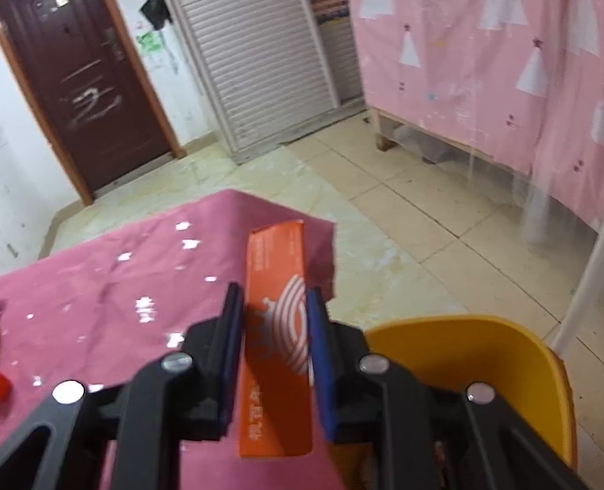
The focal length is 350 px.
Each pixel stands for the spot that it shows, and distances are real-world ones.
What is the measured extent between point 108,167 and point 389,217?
213.4 cm

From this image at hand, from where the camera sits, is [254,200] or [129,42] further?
[129,42]

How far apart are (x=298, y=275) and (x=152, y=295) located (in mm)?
164

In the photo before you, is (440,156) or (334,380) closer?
(334,380)

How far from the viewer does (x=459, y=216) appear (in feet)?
4.22

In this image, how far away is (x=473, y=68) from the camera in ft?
3.25

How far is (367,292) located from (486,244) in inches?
18.38

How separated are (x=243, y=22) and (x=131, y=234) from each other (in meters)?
1.82

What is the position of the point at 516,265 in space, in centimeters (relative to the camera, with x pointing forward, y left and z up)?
(103.7, -72.5, -8.3)

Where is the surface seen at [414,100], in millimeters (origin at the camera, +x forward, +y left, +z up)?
(1321, -475, 583)

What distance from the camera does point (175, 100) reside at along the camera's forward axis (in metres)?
2.30

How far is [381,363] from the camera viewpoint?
0.267 ft

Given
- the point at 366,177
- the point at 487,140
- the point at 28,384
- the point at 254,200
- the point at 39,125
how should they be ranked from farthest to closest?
the point at 39,125, the point at 366,177, the point at 487,140, the point at 254,200, the point at 28,384

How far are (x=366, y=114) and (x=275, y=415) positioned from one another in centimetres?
231.5

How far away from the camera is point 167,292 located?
24.4cm

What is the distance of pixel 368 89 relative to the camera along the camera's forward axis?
1551 millimetres

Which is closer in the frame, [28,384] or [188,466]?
[188,466]

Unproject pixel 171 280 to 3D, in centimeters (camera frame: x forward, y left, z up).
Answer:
(25.3, 9.7, -2.8)

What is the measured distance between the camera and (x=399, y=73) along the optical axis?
1320 mm

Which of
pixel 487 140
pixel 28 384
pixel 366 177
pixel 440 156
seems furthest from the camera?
pixel 366 177

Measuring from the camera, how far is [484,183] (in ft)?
3.95

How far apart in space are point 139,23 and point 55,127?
3.249 feet

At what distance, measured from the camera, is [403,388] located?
7.3 cm
